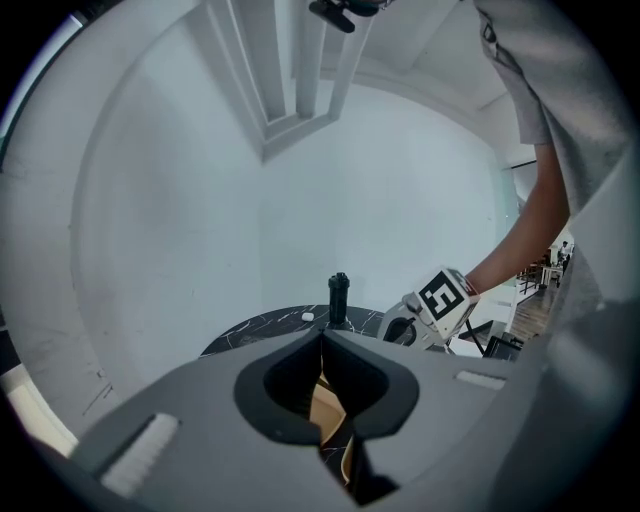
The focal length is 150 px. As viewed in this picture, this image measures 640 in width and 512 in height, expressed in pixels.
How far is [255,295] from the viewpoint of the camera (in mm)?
888

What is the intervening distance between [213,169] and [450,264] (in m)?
1.687

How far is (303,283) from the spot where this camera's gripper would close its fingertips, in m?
0.933

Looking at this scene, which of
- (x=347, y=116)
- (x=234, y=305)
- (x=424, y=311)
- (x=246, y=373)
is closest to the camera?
(x=246, y=373)

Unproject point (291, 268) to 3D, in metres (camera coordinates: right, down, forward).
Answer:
(-0.193, 0.087, 1.010)

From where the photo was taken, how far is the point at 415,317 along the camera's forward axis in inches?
8.64

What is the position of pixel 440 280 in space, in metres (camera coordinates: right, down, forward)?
(0.167, 0.034, 0.175)

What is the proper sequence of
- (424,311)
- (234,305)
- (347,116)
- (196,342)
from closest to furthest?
1. (424,311)
2. (196,342)
3. (234,305)
4. (347,116)

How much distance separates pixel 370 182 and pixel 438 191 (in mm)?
619

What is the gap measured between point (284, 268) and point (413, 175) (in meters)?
1.202

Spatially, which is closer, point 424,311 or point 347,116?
point 424,311

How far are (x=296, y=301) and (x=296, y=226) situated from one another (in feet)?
1.712

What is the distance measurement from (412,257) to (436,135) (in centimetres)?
117.3

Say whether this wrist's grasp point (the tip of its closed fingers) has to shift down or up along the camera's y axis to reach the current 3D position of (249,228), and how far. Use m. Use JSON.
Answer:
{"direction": "up", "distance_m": 0.207}

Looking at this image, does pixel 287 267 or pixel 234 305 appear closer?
pixel 234 305

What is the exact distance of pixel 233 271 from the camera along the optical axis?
614mm

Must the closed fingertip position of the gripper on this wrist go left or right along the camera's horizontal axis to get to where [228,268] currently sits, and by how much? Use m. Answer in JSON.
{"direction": "left", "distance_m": 0.388}

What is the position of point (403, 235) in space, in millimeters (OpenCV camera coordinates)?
(618, -150, 1025)

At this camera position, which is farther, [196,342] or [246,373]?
[196,342]

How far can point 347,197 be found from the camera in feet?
3.227

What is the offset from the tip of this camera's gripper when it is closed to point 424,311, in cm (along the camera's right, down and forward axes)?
(15.6, 3.4, 9.1)

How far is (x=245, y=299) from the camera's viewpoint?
73.3 cm

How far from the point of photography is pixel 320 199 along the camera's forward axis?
97.7 centimetres

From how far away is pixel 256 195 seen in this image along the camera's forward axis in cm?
87.9

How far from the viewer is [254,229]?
0.879 m

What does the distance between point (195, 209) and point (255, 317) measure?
496 millimetres

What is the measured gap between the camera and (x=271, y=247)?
0.987 metres
